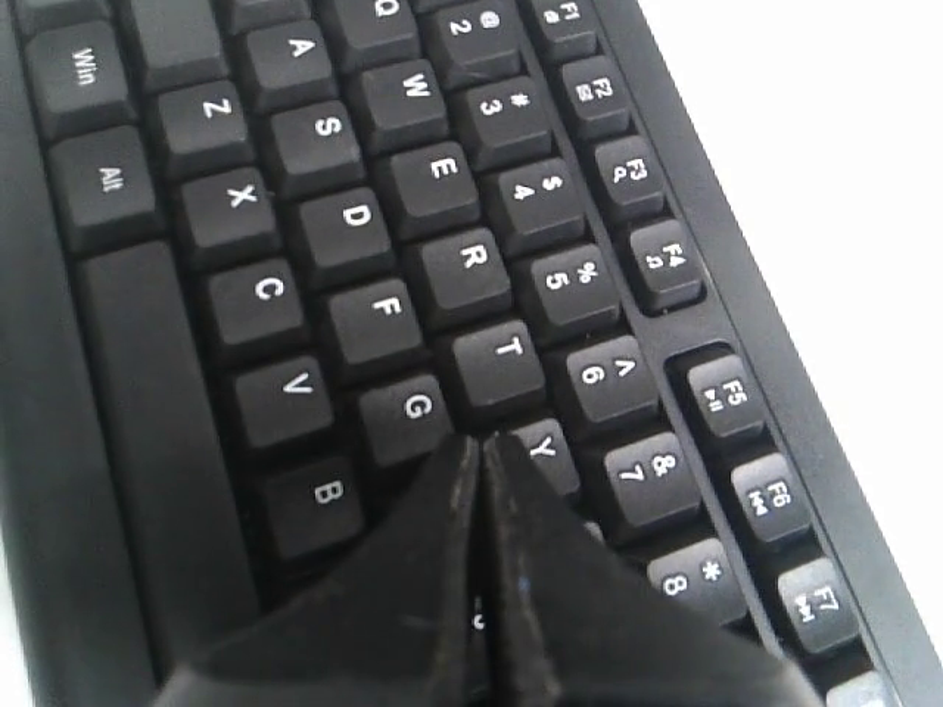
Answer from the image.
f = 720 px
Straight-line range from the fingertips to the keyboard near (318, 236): 6.0cm.
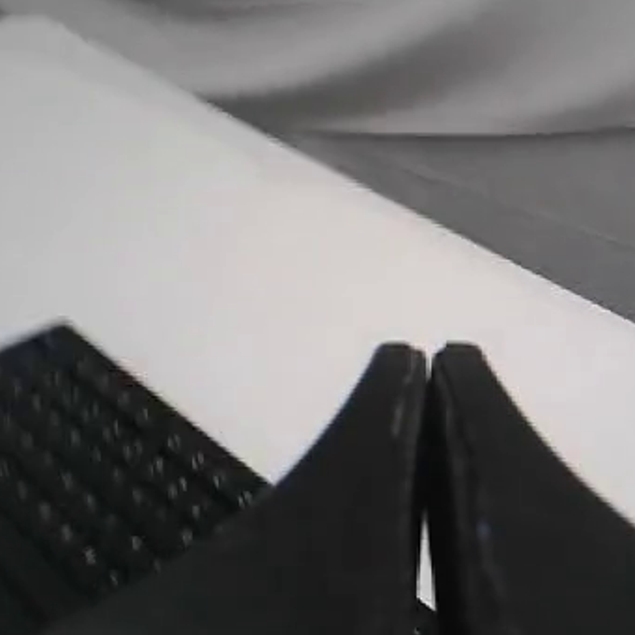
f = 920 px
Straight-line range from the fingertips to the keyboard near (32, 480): 42.6cm.
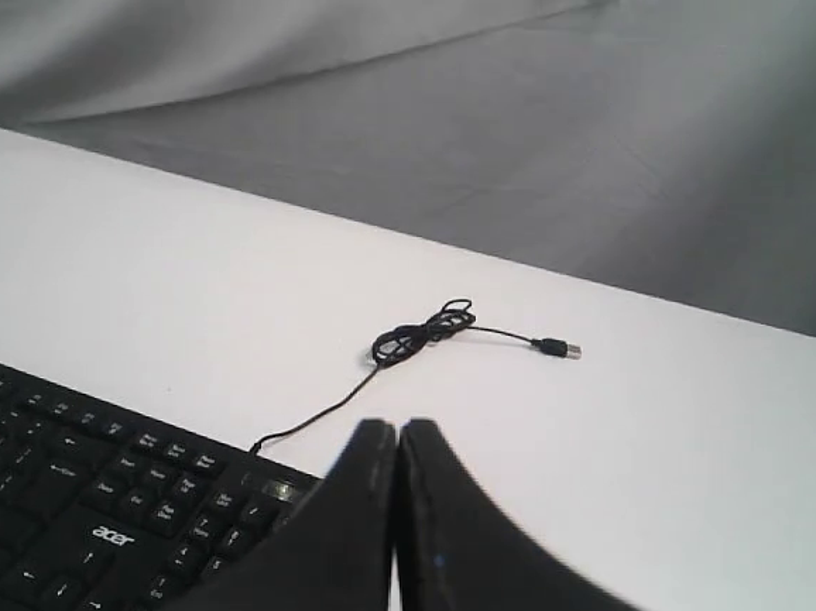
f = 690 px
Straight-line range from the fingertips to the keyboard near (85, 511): 31.1cm.
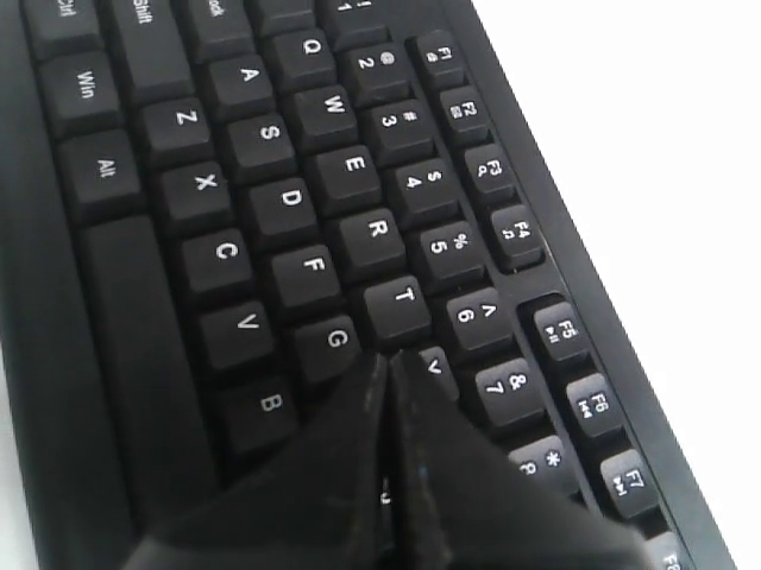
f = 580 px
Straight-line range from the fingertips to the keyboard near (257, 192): 6.6cm.
